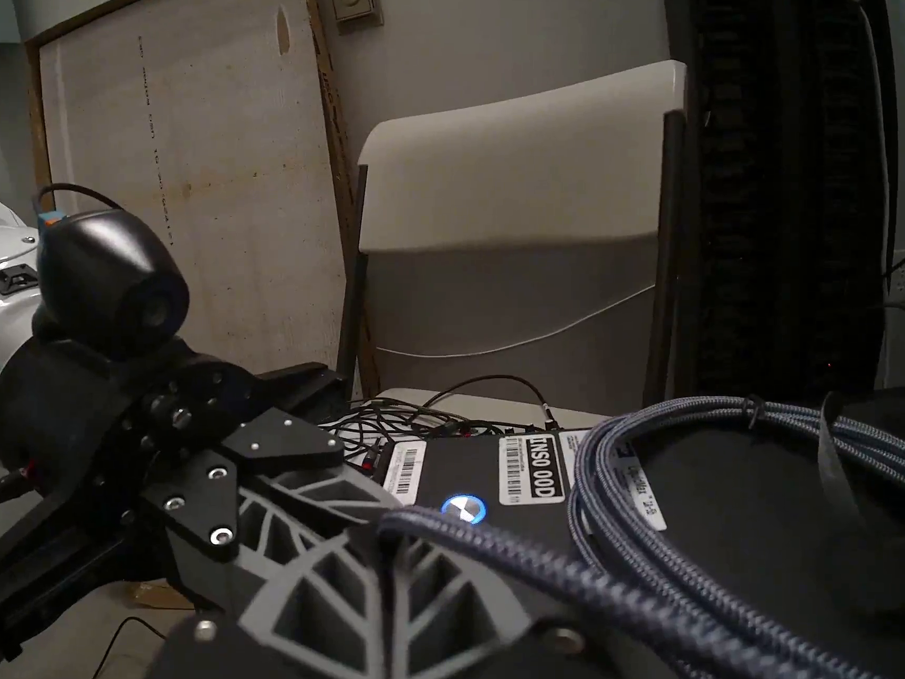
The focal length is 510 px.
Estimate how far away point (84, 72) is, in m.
0.907
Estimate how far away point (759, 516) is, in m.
0.165
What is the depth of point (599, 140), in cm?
58.9
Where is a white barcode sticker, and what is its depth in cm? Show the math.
Location: (529, 464)
Opposite edges: (498, 471), (560, 467)
Span in pixels = √((560 - 498)² + (471 - 467)²) = 62 px
Real span ≈ 2.6 cm
Depth = focal length × real span / span in pixels = 510 × 2.6 / 62 = 21.4 cm
